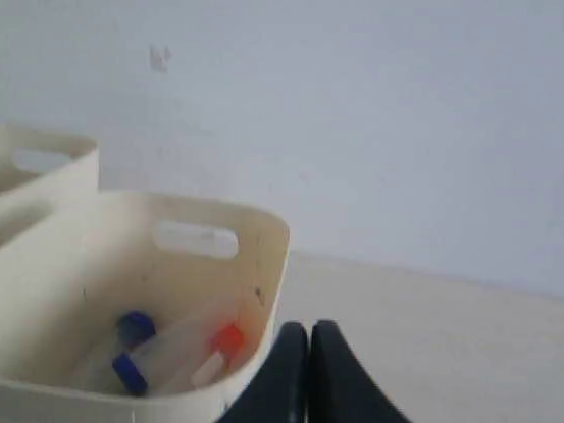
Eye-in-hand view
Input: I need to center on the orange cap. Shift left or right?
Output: Left.
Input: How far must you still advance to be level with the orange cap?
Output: Roughly 31.2 cm.
